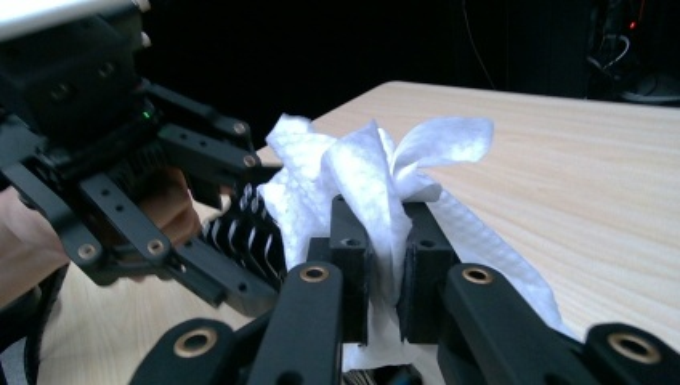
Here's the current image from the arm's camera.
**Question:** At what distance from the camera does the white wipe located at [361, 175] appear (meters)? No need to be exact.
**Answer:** 0.09 meters

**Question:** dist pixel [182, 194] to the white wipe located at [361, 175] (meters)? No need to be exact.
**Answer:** 0.13 meters

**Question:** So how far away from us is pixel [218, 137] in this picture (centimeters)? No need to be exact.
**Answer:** 17 centimeters

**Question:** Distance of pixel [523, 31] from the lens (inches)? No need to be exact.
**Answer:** 55 inches

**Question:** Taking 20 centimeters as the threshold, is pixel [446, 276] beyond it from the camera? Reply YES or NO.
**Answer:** NO

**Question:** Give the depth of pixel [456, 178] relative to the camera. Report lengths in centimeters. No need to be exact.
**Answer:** 36 centimeters

